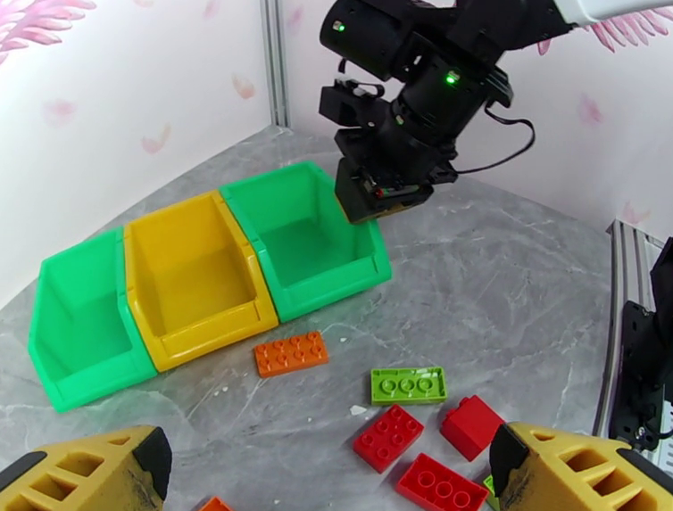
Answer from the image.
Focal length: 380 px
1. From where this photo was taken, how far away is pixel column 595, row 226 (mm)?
I'd estimate 529 mm.
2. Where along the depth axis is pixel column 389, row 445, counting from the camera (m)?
I'd estimate 0.25 m.
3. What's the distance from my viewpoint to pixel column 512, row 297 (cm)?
Roughly 38 cm from the viewpoint.
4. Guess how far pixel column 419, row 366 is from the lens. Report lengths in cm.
Roughly 33 cm.
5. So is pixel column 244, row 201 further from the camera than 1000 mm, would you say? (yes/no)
no
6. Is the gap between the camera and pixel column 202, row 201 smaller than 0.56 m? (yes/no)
yes
